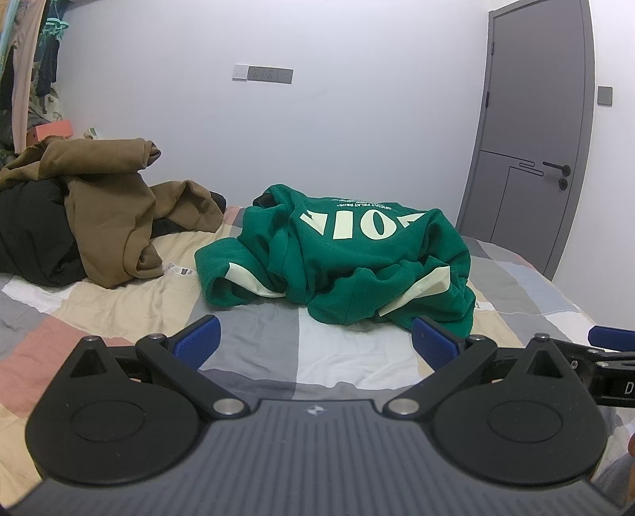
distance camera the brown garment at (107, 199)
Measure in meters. The camera is 0.467 m from the brown garment at (107, 199).
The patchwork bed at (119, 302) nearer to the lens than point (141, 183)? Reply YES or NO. YES
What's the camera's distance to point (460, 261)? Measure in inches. About 19.3 in.
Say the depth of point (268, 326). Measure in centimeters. It's roughly 40.3 cm from the lens.
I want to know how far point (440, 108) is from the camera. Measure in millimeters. It's about 1627 mm away.
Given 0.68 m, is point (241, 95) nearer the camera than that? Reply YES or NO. NO
